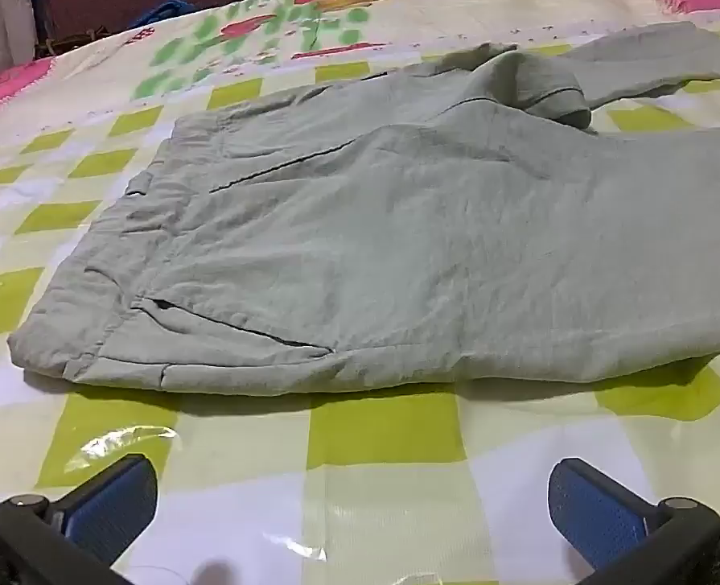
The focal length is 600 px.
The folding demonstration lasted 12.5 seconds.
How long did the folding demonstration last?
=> It lasted 12.5 seconds.
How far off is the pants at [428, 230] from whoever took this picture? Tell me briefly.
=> I'd say 28.6 cm.
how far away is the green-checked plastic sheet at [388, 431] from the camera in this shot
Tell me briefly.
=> That's 20.6 cm.
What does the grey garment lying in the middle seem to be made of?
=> Woven fabric, like linen or cotton
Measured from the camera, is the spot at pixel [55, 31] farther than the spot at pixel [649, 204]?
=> Yep.
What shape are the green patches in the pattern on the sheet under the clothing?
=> Squares or rectangles
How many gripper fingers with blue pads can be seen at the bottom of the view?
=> There are two gripper fingers with blue pads.
